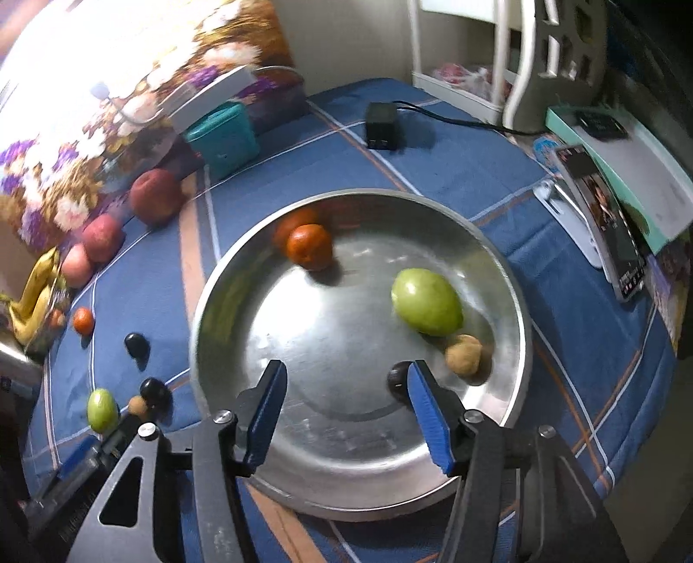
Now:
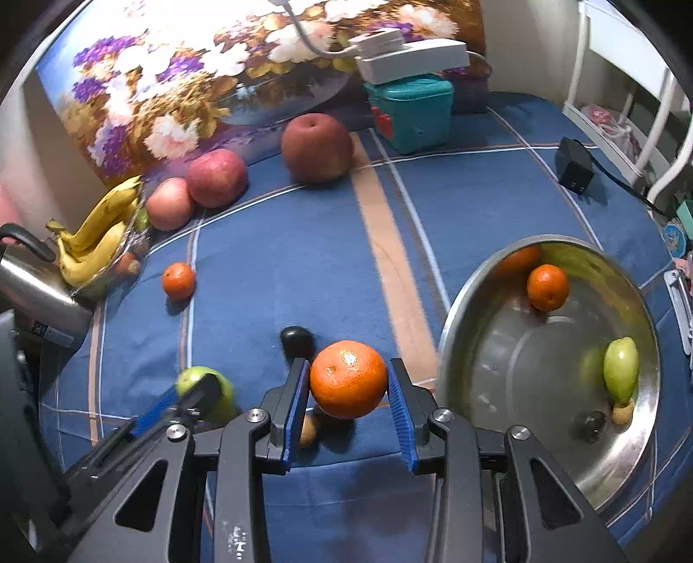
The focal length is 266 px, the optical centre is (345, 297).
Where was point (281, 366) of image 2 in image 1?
[134, 366]
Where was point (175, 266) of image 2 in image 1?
[79, 311]
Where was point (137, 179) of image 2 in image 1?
[54, 249]
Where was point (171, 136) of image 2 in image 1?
[70, 212]
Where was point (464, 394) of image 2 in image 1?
[237, 364]
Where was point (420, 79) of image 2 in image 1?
[212, 114]
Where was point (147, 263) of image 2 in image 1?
[70, 315]
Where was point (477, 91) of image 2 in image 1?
[294, 97]
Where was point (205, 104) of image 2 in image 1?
[86, 182]
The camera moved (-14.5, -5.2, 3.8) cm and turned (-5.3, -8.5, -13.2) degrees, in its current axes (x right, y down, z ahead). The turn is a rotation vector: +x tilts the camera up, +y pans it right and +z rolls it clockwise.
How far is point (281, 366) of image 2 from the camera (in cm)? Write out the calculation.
Match in image 1: (134, 366)
Lens distortion: too large to triangulate
Depth by eye: about 20.2 cm
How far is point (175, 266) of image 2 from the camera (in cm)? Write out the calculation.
Match in image 1: (79, 311)
Lens distortion: too large to triangulate
Depth by eye: about 23.5 cm
